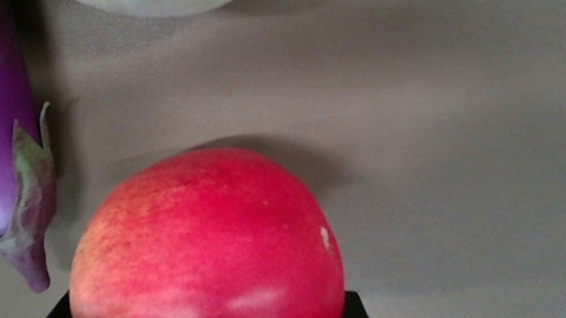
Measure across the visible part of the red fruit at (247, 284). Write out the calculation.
Real span ≈ 7.5 cm
Endpoints: (70, 284), (344, 284)
Span in pixels = 344 - 70 = 274 px
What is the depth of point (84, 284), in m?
0.12
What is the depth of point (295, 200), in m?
0.13
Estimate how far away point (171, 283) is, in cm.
10.9
